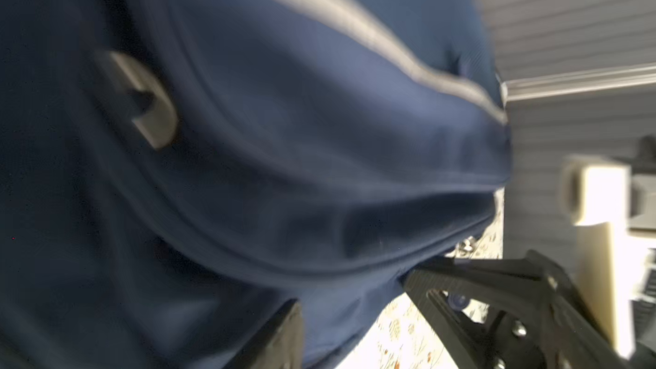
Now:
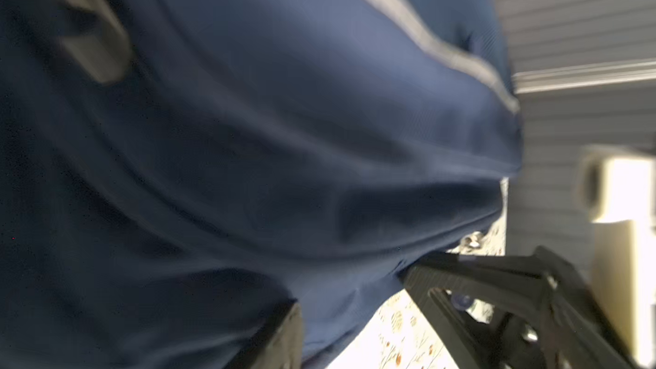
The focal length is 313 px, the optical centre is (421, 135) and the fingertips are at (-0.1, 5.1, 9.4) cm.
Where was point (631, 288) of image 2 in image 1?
[610, 285]
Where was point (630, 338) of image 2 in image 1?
[611, 331]
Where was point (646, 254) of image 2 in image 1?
[622, 253]
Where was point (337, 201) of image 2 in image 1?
[341, 220]
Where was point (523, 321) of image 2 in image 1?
[515, 318]
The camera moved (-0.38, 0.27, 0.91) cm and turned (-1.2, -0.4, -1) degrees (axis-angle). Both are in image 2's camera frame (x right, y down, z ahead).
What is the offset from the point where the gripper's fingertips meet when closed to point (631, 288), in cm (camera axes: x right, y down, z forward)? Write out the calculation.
In image 1: (610, 285)
Lens distortion: small
With the camera's turn undone = (610, 285) rotated by (1.2, 0.4, 1) degrees = (609, 281)
Shift in x = 609 - 631 = -22 px
Pixels from centre = 609 - 421 = 188 px
Depth = (focal length * move right - pixels from centre * move ahead) / shift = (313 * (-0.38) - 188 * 0.91) / (-22) = (-118.94 - 171.08) / (-22) = -290.02 / (-22) = 13.2 cm
Right of the camera ~ 8.9 cm
Down from the camera ~ 6.1 cm
From the fingertips = (right, down, depth) - fingertips = (8.9, 6.1, 13.2) - (-0.1, 5.1, 9.4) = (9.0, 1.0, 3.8) cm
Between the fingers? no
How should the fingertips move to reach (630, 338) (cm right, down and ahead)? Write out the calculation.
In image 1: (611, 331)
Lens distortion: small
With the camera's turn undone = (611, 331) rotated by (1.2, 0.4, 1) degrees = (608, 326)
Shift in x = 608 - 630 = -22 px
Pixels from centre = 608 - 421 = 187 px
Depth = (focal length * move right - pixels from centre * move ahead) / shift = (313 * (-0.38) - 187 * 0.91) / (-22) = (-118.94 - 170.17) / (-22) = -289.11 / (-22) = 13.1 cm
Right of the camera ~ 8.8 cm
Down from the camera ~ 8.0 cm
From the fingertips = (right, down, depth) - fingertips = (8.8, 8.0, 13.1) - (-0.1, 5.1, 9.4) = (8.9, 2.9, 3.7) cm
Between the fingers? no
